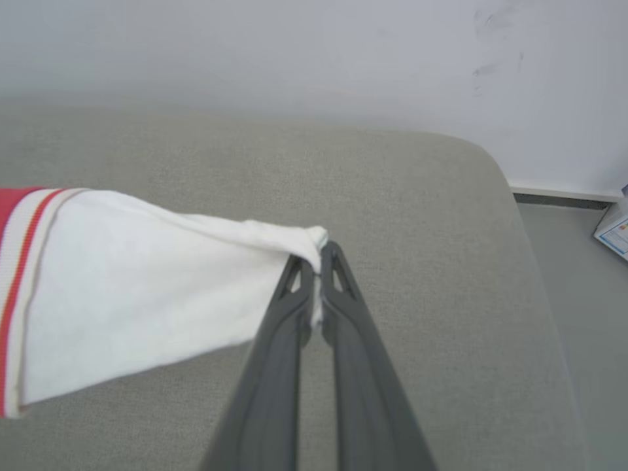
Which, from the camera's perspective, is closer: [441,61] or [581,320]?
[441,61]

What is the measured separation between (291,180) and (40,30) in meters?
0.57

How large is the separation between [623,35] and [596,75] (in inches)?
2.88

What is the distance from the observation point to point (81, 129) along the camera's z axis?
0.46m

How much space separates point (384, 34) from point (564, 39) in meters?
0.31

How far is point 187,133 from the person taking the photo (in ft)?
1.51

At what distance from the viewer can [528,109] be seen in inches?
24.91

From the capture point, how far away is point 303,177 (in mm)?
423

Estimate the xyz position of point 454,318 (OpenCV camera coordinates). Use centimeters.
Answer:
(15.1, 8.9, 34.0)

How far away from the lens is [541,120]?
0.65 m

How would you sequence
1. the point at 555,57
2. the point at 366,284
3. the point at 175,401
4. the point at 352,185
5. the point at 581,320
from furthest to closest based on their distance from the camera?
the point at 581,320 → the point at 555,57 → the point at 352,185 → the point at 366,284 → the point at 175,401

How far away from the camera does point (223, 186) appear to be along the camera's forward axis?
15.92 inches

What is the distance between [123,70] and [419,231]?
2.087ft

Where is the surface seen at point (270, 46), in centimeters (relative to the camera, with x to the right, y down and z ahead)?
(-7.7, -33.9, 55.9)

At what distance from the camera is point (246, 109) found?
66.7cm

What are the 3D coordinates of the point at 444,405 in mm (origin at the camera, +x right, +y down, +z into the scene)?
(122, 159, 297)

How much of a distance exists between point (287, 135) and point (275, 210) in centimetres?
14.9

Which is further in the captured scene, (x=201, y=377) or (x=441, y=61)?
(x=441, y=61)

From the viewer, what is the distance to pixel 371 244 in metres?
0.38

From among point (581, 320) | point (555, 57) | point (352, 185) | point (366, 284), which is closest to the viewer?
point (366, 284)

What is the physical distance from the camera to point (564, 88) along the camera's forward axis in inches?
23.22

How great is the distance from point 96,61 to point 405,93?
604mm

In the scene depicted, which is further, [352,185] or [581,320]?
[581,320]
